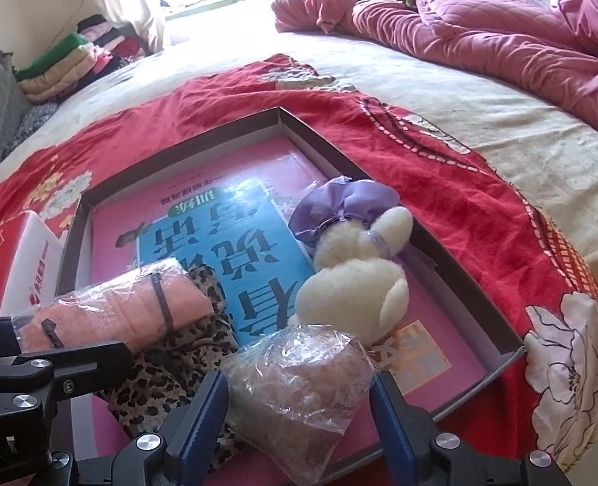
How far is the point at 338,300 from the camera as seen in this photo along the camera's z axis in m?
0.135

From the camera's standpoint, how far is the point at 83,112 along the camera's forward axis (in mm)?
823

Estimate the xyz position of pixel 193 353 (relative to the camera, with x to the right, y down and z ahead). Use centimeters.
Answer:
(-5.1, 5.2, 14.5)

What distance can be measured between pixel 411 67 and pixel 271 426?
59.7 cm

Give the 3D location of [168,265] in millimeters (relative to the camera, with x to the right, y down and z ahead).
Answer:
(-68, 10, 160)

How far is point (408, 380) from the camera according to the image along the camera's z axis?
13.7 centimetres

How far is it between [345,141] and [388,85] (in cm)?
21.3

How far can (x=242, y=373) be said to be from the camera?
0.355 feet

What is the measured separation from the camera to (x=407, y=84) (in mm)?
426

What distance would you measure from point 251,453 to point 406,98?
0.416 m

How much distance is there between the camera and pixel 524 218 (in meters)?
0.185

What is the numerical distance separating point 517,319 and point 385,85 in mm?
401

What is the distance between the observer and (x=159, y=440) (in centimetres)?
6.8

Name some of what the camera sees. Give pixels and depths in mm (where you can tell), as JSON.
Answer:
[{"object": "shallow grey box lid", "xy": [477, 298], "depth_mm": 134}, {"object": "purple bow", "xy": [347, 200], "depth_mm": 172}, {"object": "plastic-wrapped pink cloth pack", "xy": [120, 312], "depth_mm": 134}, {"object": "leopard-print cloth", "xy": [182, 350], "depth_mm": 146}, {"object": "cream bed", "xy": [545, 145], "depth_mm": 276}, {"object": "crumpled pink quilt", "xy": [518, 35]}]

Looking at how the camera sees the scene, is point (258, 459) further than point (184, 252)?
No

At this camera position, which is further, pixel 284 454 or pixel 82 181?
pixel 82 181

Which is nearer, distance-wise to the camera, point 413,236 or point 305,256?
point 413,236

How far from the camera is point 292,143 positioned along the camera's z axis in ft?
1.010
